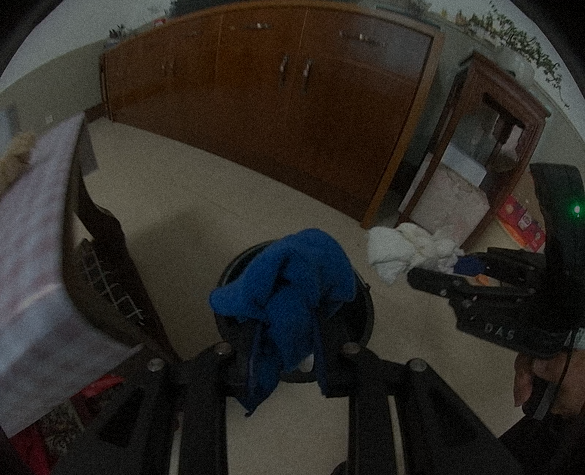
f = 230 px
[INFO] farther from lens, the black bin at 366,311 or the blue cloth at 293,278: the black bin
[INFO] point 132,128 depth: 1.262 m
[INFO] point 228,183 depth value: 0.890 m
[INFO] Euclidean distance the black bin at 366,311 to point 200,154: 1.078 m
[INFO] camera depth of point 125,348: 0.115 m
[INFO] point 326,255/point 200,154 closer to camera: point 326,255
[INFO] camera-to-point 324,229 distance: 0.792 m
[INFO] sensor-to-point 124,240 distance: 0.529 m
